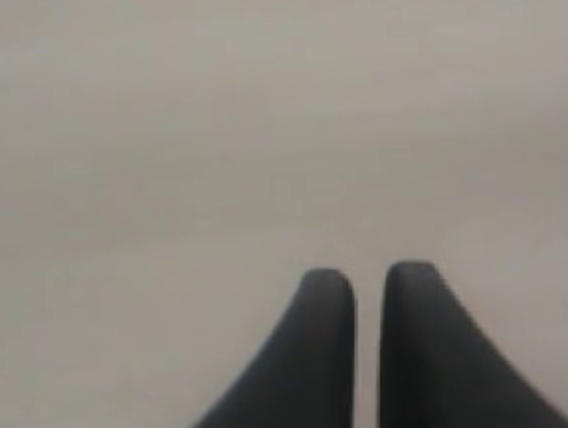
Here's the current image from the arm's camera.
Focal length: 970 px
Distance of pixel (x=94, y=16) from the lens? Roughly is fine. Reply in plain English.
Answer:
About 0.61 metres.
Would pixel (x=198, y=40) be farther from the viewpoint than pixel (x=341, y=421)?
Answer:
yes
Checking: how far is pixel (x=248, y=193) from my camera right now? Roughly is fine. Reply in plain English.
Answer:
The camera is 0.45 metres from pixel (x=248, y=193).
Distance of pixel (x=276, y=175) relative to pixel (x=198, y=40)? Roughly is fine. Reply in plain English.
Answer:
Approximately 0.15 metres.
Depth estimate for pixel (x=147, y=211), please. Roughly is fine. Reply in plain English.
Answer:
It's roughly 0.45 metres from the lens.
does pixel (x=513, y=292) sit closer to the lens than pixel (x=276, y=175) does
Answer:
yes
